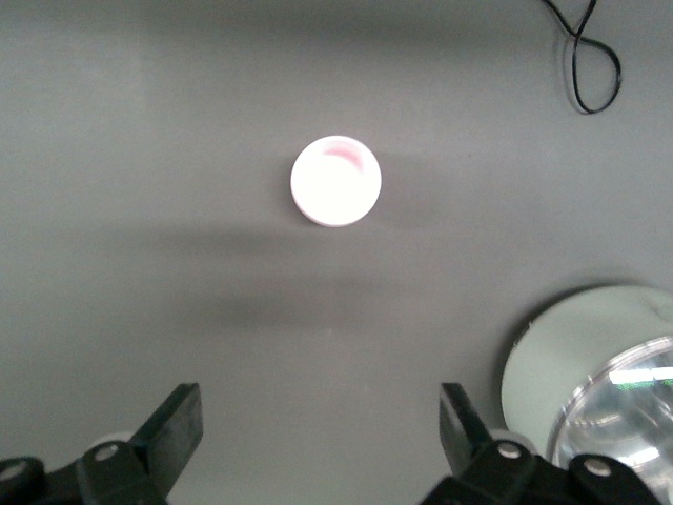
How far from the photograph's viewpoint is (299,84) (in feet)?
1.338

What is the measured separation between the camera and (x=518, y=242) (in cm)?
45.0

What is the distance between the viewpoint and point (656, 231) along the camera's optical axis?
0.445m

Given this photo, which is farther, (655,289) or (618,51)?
(655,289)

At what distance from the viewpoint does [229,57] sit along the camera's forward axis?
0.401 meters

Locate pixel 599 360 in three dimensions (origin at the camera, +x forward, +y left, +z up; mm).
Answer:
(357, -231, -94)

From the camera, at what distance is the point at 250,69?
40.4 centimetres

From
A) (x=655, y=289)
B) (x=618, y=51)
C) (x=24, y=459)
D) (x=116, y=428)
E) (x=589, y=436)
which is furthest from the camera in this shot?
(x=116, y=428)

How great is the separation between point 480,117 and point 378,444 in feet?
1.345

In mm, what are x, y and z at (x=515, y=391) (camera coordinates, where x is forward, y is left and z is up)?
(445, -194, -152)

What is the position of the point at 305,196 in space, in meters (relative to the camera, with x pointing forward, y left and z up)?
(0.421, 0.035, 0.060)

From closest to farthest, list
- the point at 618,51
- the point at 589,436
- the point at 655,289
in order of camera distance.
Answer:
the point at 618,51
the point at 655,289
the point at 589,436

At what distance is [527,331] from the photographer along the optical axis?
0.459 m

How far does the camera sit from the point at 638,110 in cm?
41.2

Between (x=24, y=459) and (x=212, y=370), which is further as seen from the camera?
(x=212, y=370)

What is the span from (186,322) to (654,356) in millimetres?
498

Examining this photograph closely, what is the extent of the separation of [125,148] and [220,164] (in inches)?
3.95

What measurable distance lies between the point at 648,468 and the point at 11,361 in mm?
755

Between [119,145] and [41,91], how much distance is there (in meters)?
0.090

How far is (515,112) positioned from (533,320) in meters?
0.236

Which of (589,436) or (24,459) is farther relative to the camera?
(589,436)

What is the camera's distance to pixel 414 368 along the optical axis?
491 mm

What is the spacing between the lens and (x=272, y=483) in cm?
53.7
